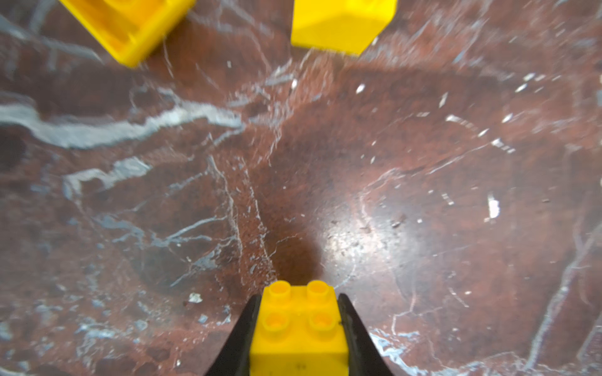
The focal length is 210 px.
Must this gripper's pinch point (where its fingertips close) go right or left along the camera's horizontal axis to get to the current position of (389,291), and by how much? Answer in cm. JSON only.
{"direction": "right", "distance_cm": 5.1}

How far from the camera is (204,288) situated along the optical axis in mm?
106

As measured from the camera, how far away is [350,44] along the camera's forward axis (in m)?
0.085

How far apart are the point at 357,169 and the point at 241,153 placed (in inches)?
2.22

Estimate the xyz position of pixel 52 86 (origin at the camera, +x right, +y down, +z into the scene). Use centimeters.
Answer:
(-10.0, -3.8, 8.5)

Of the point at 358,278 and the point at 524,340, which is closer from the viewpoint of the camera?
the point at 358,278

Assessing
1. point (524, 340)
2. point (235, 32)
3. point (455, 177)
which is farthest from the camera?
point (524, 340)

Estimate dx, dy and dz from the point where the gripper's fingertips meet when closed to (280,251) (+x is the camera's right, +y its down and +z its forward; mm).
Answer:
(-9, -20, 13)

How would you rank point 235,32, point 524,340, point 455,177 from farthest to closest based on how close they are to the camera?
point 524,340 → point 455,177 → point 235,32

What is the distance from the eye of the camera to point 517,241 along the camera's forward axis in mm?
123

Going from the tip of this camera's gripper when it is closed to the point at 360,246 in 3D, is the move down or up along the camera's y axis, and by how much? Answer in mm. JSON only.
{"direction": "up", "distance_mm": 21}

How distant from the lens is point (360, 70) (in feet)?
0.318

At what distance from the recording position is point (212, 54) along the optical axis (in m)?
0.089

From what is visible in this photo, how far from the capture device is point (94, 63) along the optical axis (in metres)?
0.085

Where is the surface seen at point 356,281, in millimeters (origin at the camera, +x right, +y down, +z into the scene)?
(31, 48, 115)

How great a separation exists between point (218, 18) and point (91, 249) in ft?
0.366

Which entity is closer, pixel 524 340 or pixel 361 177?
pixel 361 177

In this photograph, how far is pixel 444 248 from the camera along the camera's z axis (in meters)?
0.118

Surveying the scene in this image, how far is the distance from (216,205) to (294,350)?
2.54 inches

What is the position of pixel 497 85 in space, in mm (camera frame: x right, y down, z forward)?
(99, -48, 105)

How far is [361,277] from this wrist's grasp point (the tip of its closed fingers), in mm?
41

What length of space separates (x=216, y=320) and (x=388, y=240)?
99 millimetres

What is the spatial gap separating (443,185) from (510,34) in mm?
73

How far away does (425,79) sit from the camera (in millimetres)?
101

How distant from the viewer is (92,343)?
0.105 m

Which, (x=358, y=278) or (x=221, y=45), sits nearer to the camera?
(x=221, y=45)
